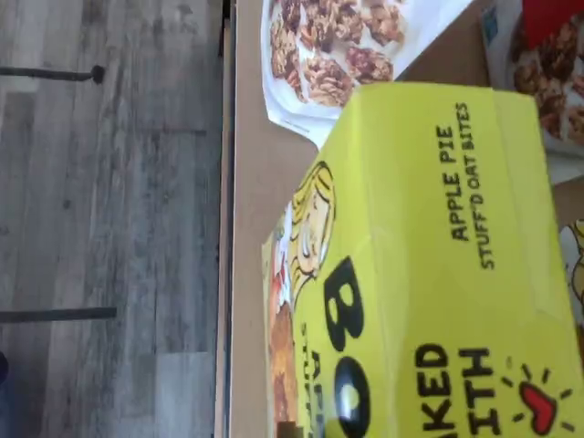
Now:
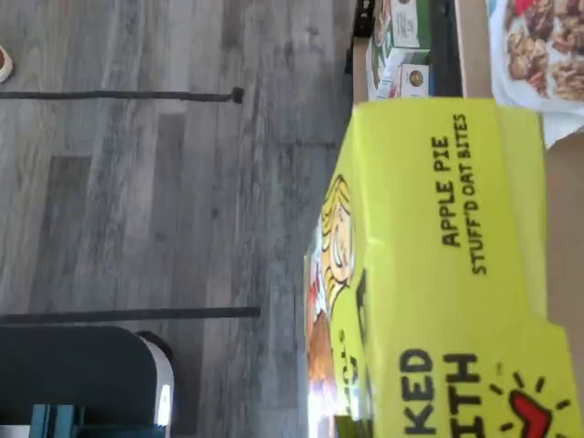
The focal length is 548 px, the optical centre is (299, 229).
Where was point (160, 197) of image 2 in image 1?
[3, 186]
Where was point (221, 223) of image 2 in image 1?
[74, 215]
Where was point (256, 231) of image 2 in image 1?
[115, 224]
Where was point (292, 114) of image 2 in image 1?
[159, 98]
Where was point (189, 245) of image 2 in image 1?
[36, 240]
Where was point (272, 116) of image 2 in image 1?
[137, 99]
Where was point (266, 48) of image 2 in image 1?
[133, 25]
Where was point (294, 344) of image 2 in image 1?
[153, 346]
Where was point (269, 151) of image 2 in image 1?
[132, 137]
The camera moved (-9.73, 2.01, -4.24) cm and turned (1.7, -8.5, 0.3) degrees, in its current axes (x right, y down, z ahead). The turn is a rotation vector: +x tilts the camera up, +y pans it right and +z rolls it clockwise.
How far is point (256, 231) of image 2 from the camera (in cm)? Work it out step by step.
Match in image 1: (115, 224)
Lens distortion: small
With the camera's turn undone = (115, 224) rotated by (-1.7, 8.5, -0.3) degrees = (202, 241)
Parallax in x = 202 − 256 = -54 px
Pixels from centre = 202 − 299 = -97 px
Depth = (focal length × move right − pixels from centre × move ahead) ÷ parallax = (548 × (-9.73) − (-97) × (-4.24)) ÷ (-54) = (-5332.04 − 411.28) ÷ (-54) = -5743.32 ÷ (-54) = 106.4 cm
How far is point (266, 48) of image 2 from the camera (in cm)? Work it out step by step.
Match in image 1: (133, 25)
Lens distortion: small
With the camera's turn undone = (133, 25) rotated by (-1.7, 8.5, -0.3) degrees = (219, 50)
Parallax in x = 219 − 266 = -47 px
Pixels from centre = 219 − 299 = -80 px
Depth = (focal length × move right − pixels from centre × move ahead) ÷ parallax = (548 × (-9.73) − (-80) × (-4.24)) ÷ (-47) = (-5332.04 − 339.2) ÷ (-47) = -5671.24 ÷ (-47) = 120.7 cm
